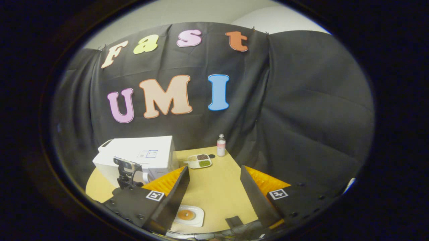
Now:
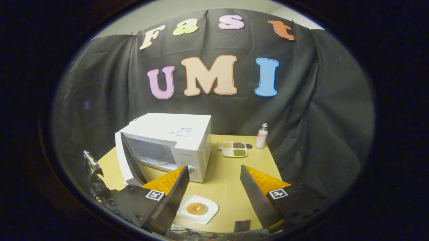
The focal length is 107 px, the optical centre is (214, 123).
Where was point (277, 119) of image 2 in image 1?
[232, 128]
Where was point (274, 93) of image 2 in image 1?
[226, 106]
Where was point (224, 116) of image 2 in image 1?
[184, 132]
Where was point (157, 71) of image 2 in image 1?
[116, 93]
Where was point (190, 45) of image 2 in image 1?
[148, 66]
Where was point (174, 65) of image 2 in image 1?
[133, 87]
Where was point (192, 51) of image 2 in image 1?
[149, 72]
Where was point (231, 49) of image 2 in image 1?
[185, 69]
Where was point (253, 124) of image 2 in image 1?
[211, 136]
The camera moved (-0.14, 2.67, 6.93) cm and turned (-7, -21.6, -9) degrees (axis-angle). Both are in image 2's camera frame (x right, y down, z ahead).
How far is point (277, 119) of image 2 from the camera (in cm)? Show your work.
Same point in image 1: (232, 128)
Lens distortion: too large to triangulate
Depth ≈ 67.7 cm
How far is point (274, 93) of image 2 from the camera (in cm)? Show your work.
Same point in image 1: (226, 106)
Lens distortion: too large to triangulate
Depth ≈ 60.5 cm
